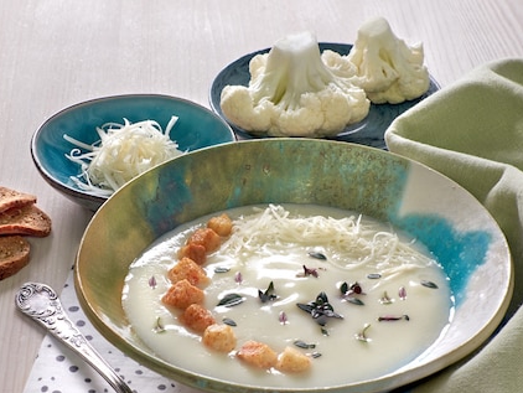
<question>Whats the length of the cauliflower floret at <294, 93>
Answer in inches. Tell me briefly.</question>
<answer>3.9 in, roughly.</answer>
